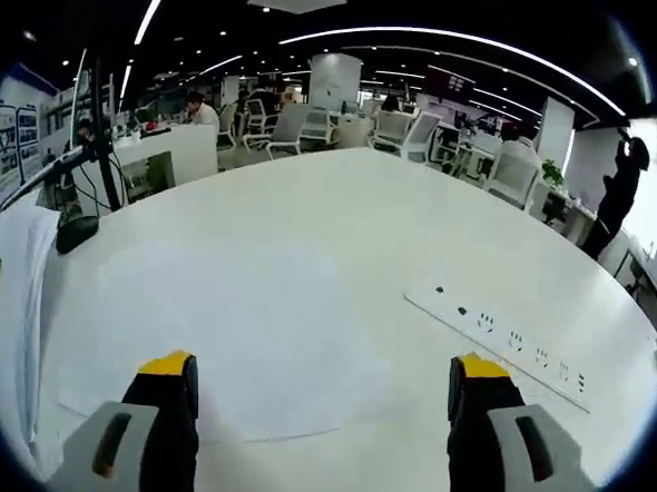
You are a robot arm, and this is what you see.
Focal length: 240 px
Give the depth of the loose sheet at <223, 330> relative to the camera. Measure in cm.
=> roughly 15.7 cm
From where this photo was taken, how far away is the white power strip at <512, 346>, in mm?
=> roughly 156 mm
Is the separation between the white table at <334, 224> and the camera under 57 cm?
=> yes
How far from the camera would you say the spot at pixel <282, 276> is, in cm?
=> roughly 21.4 cm
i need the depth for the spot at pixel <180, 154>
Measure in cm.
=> roughly 145.8 cm
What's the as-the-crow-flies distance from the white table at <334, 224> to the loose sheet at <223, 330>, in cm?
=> roughly 19.4 cm
